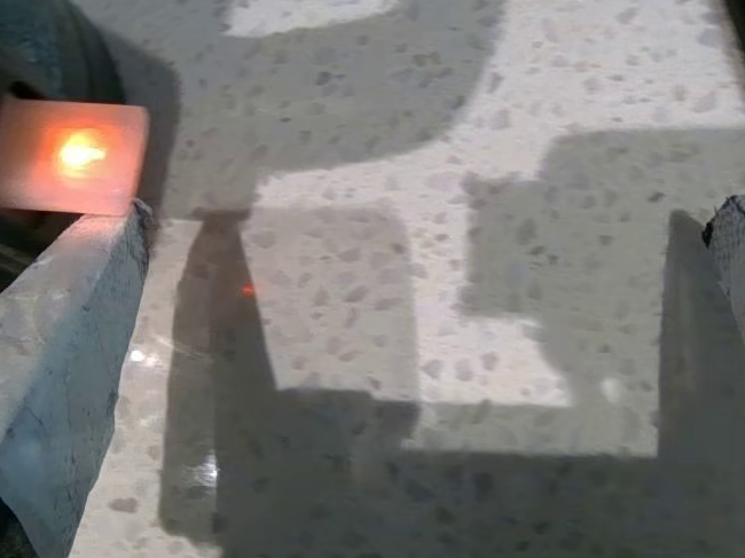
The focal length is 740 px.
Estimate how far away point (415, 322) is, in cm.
14.0
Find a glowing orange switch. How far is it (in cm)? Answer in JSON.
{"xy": [67, 156], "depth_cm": 11.1}
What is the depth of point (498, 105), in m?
0.149
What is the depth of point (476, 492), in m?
0.130
